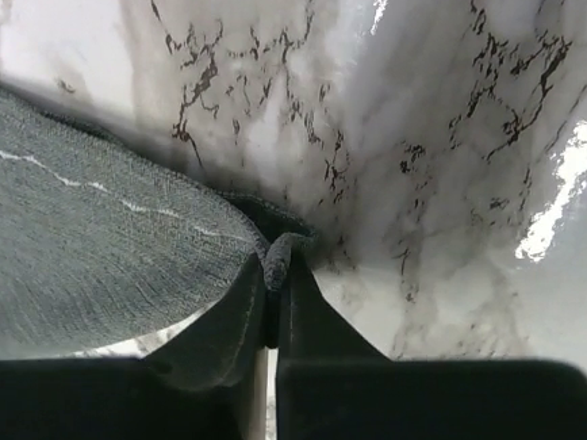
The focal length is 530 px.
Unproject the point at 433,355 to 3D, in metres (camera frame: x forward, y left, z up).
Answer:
(0.154, -0.040, -0.039)

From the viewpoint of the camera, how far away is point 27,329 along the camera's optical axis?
9.29 inches

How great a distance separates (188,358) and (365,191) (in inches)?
2.48

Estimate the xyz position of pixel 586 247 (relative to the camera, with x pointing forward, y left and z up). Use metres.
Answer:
(0.113, -0.063, -0.006)

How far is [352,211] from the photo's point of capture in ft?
0.432

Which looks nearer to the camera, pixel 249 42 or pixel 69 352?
pixel 249 42

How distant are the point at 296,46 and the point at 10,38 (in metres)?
0.083

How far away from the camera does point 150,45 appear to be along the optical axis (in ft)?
0.405

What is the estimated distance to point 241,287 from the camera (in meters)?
0.117

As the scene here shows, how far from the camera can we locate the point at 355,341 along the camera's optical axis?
87 mm

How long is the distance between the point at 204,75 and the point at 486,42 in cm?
6.3

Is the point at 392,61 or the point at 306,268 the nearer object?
the point at 392,61

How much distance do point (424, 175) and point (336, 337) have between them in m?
0.047

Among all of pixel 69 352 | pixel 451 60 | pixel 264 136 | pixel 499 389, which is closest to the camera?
pixel 499 389

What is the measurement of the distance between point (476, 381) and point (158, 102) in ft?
0.384

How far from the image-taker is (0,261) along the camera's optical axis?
211mm

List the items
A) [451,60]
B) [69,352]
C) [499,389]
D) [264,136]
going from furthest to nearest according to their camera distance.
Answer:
[69,352]
[264,136]
[451,60]
[499,389]

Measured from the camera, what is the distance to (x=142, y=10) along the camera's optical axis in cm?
11.8

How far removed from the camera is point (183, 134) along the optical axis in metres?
0.137

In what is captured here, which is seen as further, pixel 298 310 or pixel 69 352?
pixel 69 352

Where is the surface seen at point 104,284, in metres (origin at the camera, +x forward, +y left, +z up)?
(0.190, 0.067, -0.023)

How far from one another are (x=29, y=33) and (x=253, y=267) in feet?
0.275

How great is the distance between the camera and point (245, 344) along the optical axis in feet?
0.285
